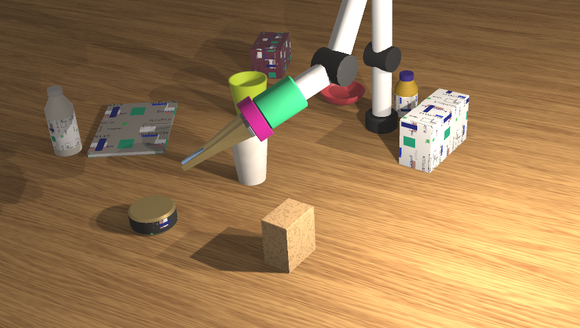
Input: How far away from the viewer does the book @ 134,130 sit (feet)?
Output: 5.4 ft
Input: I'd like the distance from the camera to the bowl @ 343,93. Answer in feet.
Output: 5.8 ft
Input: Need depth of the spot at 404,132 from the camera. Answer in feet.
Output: 4.8 ft
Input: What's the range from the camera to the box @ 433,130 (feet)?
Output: 4.6 ft
